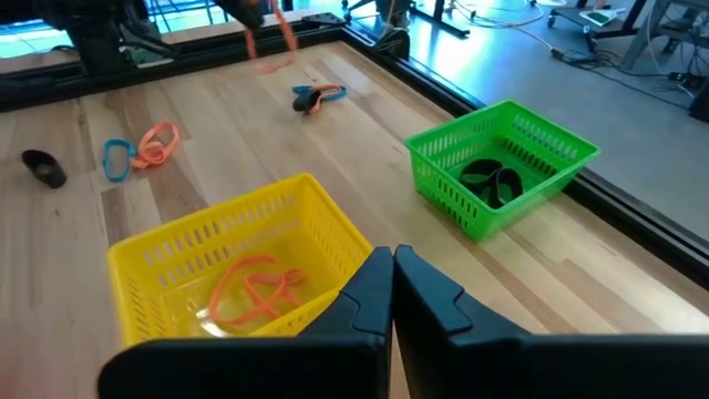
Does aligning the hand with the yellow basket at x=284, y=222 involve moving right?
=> No.
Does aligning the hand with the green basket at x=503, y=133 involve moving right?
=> Yes.
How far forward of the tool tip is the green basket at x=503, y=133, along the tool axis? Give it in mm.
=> 311 mm.
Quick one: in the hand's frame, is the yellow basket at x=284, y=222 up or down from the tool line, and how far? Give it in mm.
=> Down: 70 mm.
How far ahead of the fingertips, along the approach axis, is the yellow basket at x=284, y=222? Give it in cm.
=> 18.4 cm.
